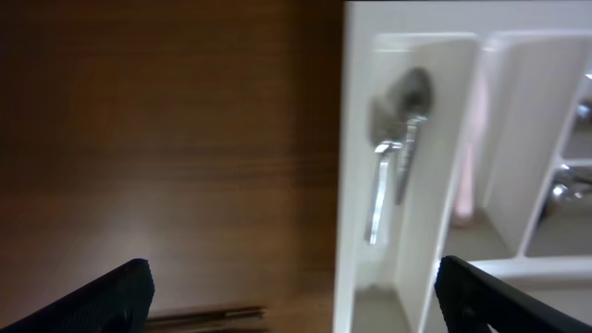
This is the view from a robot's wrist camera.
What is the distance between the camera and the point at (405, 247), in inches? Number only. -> 12.4
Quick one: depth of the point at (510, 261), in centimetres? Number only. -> 28.0
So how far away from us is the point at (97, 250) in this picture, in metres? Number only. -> 0.308
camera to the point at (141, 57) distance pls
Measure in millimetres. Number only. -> 242
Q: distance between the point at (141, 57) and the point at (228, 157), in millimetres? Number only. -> 108
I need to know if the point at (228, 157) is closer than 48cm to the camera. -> yes
